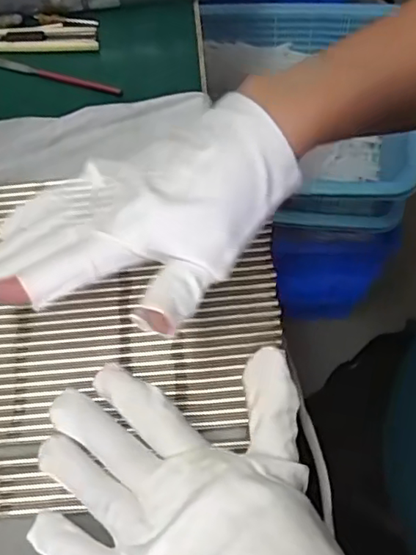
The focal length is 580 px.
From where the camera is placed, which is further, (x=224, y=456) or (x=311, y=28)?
(x=311, y=28)

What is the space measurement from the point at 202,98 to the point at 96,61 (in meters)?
0.096

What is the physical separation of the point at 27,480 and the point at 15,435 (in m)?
0.025

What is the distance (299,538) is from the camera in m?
0.233

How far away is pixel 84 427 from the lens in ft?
0.939

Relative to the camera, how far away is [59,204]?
305mm

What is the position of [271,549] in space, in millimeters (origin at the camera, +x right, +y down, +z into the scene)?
(25, 108, 230)

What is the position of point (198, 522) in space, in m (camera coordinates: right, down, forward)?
(-0.005, 0.105, 0.247)

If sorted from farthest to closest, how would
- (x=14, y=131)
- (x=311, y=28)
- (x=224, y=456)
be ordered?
(x=311, y=28)
(x=14, y=131)
(x=224, y=456)

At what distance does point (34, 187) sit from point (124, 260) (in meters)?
0.136

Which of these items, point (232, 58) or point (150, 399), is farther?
point (232, 58)

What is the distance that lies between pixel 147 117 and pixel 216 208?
14.9cm

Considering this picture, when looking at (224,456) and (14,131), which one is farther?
(14,131)

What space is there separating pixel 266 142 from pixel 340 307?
0.790 metres

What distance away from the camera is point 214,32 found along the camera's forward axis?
81.3cm

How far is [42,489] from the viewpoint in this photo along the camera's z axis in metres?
0.300

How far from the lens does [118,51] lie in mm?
433

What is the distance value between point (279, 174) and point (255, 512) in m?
0.153

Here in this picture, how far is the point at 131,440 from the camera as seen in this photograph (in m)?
0.284

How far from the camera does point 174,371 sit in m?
0.324

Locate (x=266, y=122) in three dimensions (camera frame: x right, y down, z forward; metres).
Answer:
(0.027, -0.074, 0.276)

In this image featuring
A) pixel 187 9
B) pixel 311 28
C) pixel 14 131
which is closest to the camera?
pixel 14 131

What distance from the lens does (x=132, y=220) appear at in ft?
0.863
